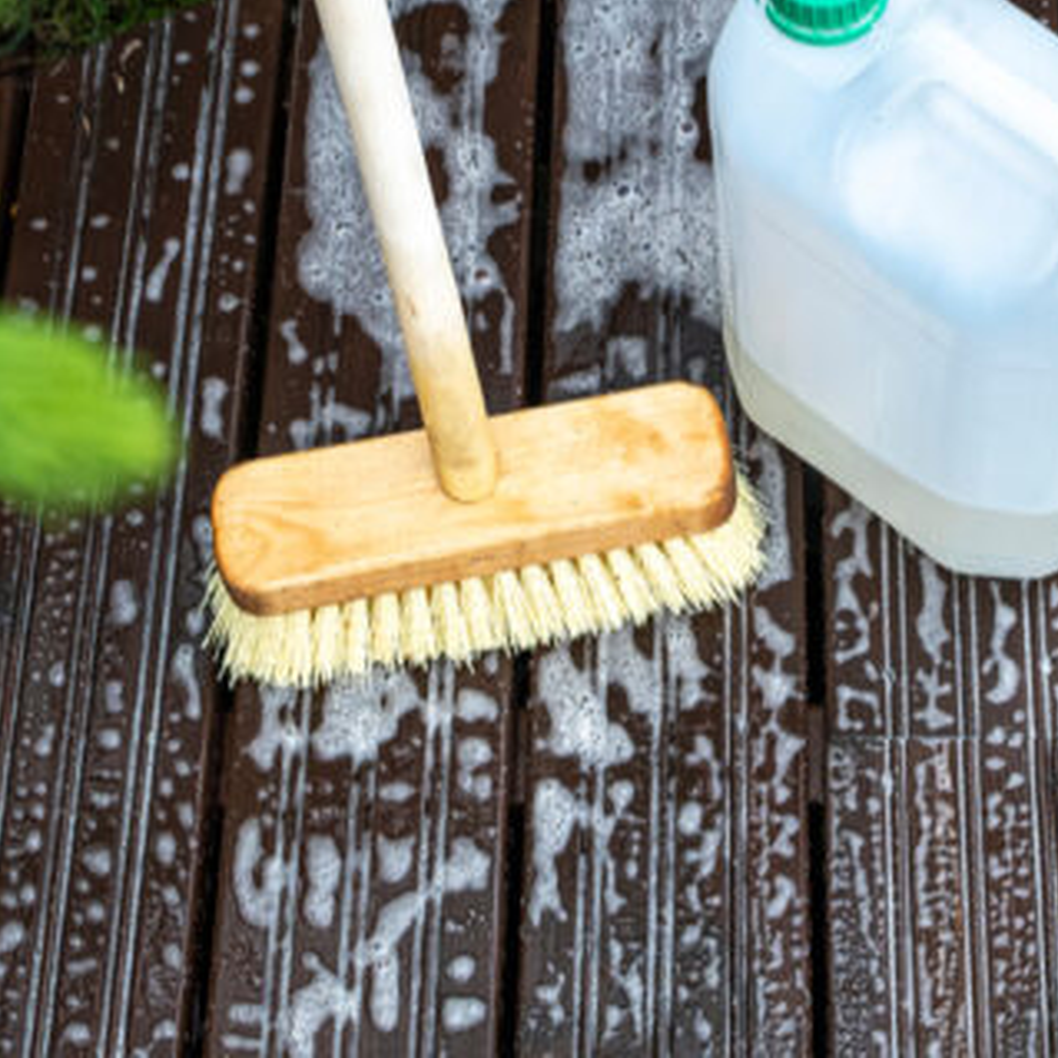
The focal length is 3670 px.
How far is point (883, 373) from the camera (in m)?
1.641
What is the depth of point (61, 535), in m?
1.772
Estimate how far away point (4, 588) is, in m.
1.763
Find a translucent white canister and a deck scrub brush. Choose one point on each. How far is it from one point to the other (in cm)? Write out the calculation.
Translucent white canister: pixel (943, 250), depth ≈ 156.4 cm
Deck scrub brush: pixel (482, 552), depth ≈ 163.3 cm
Offset in the image plane ≈ 23.9 cm
Depth offset = 163.3 − 156.4 = 6.9 cm
Straight-line distance = √(offset in the image plane² + depth offset²) = √(23.9² + 6.9²) = 24.9 cm
